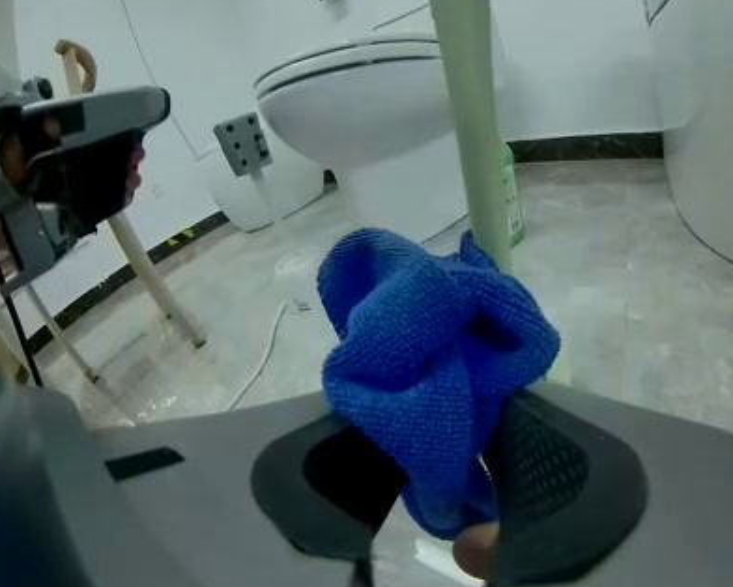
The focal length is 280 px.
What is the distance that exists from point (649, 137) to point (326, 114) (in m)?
0.979

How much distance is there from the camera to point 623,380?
0.217 metres

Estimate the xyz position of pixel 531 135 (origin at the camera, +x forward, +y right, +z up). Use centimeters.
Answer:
(81.9, 58.9, 58.8)

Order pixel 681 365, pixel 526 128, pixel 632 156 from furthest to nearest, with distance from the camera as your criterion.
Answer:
pixel 526 128
pixel 632 156
pixel 681 365

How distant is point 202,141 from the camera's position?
1.735 m

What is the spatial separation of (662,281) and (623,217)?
0.228m

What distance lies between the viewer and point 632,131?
0.547m

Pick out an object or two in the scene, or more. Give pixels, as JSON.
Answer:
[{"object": "cloth", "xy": [427, 350]}, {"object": "brush", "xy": [459, 70]}]

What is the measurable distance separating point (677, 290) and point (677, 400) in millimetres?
183

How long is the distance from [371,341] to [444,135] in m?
0.683

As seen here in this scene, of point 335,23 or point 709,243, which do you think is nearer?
point 709,243

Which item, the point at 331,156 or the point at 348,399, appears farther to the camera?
the point at 331,156

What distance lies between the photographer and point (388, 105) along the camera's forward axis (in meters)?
0.448

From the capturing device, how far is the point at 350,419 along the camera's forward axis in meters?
0.081

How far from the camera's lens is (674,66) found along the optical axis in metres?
0.201

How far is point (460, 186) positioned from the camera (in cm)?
66.1

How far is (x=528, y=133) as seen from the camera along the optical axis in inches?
32.44

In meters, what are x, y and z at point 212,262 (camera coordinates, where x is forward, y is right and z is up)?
(1.231, -0.667, 0.114)
